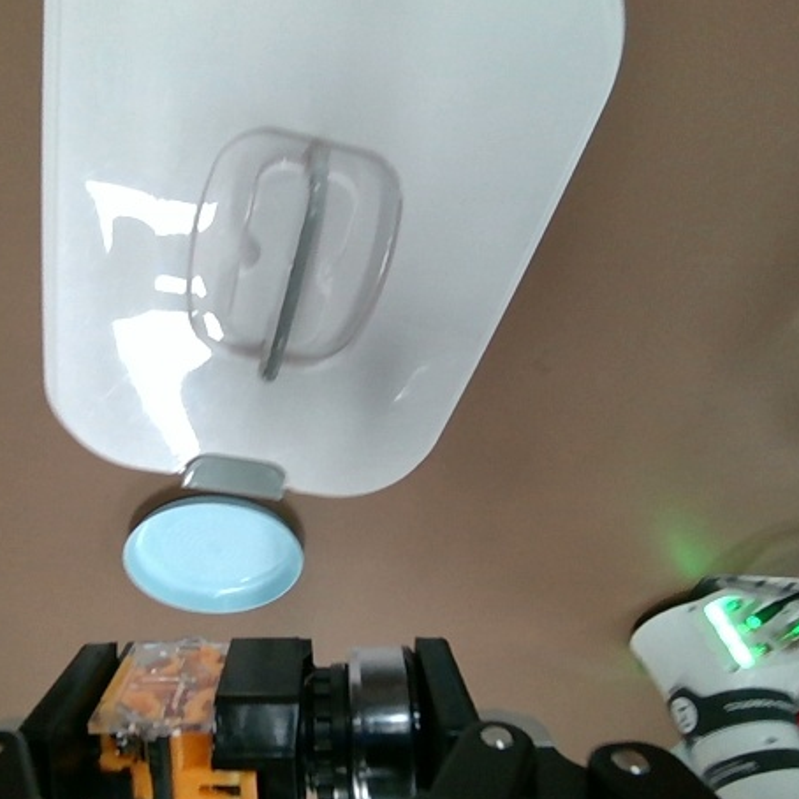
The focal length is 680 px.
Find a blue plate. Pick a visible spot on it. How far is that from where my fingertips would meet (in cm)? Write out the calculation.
Where the fingertips would meet: pixel (263, 666), depth ≈ 16.4 cm
Blue plate: pixel (205, 555), depth ≈ 73.5 cm
Ahead = object depth - fingertip depth = 73.5 - 16.4 = 57.1 cm
Right of the fingertips ≈ -10.0 cm
Down from the fingertips ≈ 8.8 cm
Total distance = √(ahead² + right² + down²) = √(57.1² + (-10.0)² + 8.8²) = 58.6 cm
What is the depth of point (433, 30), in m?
0.273
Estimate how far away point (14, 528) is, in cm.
70.9
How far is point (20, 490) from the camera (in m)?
0.670
